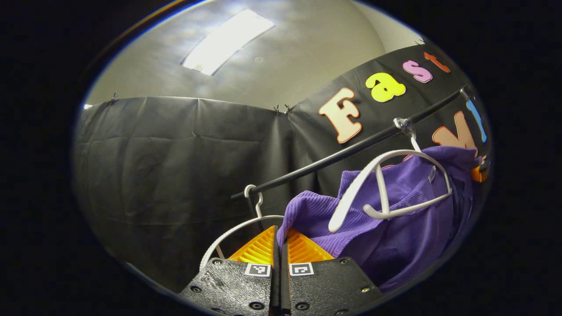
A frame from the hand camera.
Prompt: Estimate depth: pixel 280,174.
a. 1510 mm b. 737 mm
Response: b.

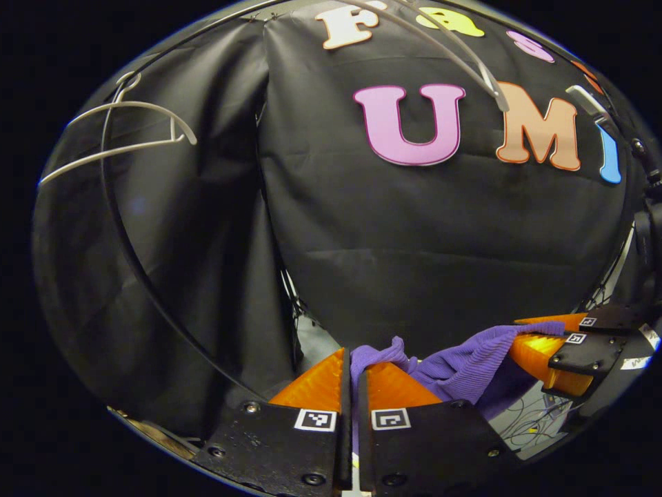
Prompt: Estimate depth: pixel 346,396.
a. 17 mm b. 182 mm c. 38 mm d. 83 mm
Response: d.

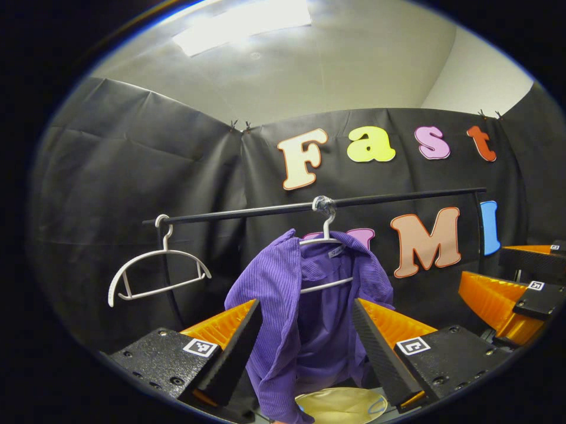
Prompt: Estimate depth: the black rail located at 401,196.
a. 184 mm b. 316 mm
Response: b.

